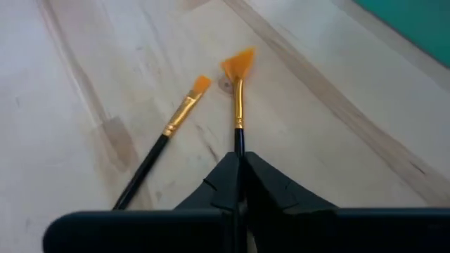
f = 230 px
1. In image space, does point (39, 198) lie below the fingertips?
Yes.
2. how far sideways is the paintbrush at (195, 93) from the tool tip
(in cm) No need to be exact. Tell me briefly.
Around 3 centimeters to the left.
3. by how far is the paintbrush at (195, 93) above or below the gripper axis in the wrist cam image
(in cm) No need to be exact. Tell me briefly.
A correction of 3 centimeters up.
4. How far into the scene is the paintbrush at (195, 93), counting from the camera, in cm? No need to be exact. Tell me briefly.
13 centimeters.
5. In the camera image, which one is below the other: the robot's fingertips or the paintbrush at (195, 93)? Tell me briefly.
The robot's fingertips appear below the paintbrush at (195, 93) in the camera image.
